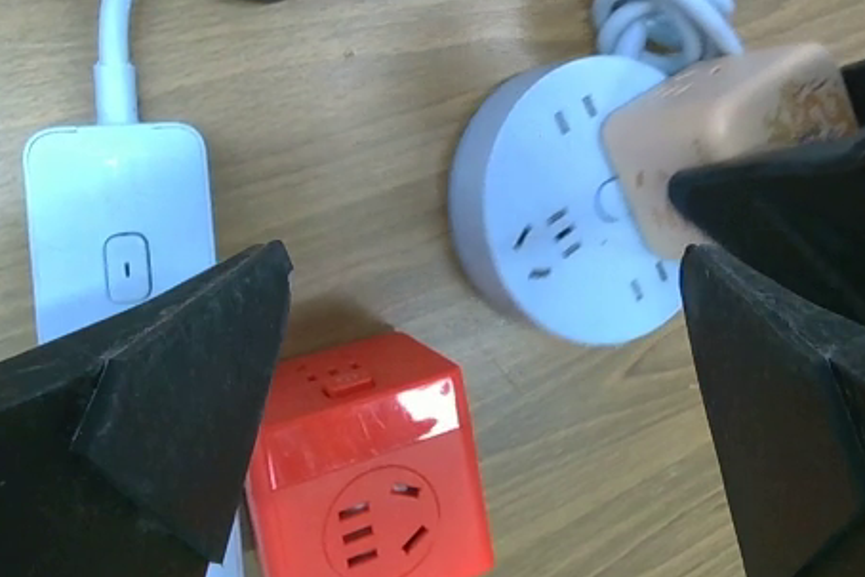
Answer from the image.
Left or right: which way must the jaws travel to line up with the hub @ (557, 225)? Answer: right
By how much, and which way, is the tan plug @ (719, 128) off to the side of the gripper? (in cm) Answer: right by 6.3 centimetres
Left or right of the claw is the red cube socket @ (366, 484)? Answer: left
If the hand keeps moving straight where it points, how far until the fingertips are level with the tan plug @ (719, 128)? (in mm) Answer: about 58 millimetres
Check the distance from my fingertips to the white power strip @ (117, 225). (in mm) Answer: about 107 millimetres
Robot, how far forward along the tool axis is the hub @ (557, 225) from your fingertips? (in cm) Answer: about 6.2 centimetres
